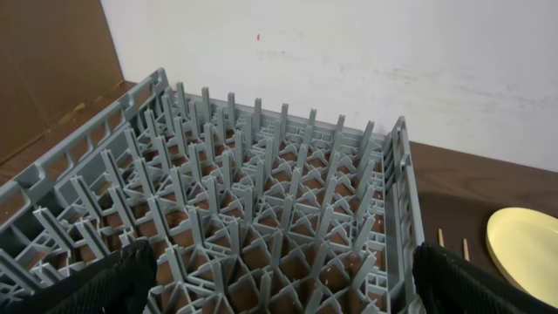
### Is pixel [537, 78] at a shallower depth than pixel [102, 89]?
Yep.

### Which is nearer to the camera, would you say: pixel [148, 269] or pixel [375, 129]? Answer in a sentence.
Of pixel [148, 269] and pixel [375, 129], the lower depth value goes to pixel [148, 269].

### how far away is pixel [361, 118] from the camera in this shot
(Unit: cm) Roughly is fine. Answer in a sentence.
The depth of pixel [361, 118] is 62 centimeters.

